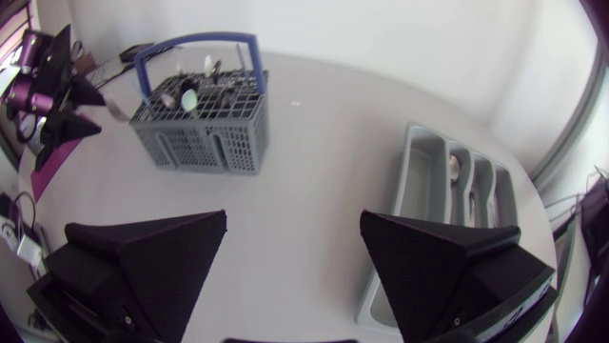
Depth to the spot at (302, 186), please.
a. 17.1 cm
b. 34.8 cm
b.
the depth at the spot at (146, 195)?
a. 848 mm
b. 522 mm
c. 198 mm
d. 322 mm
d.
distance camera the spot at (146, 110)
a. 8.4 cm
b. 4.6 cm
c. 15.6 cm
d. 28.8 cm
d.
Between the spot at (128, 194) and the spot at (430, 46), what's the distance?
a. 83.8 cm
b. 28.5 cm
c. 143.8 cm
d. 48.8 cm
a.
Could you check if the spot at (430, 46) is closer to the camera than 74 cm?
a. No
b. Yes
b.
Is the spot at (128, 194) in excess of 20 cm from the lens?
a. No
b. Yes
b.
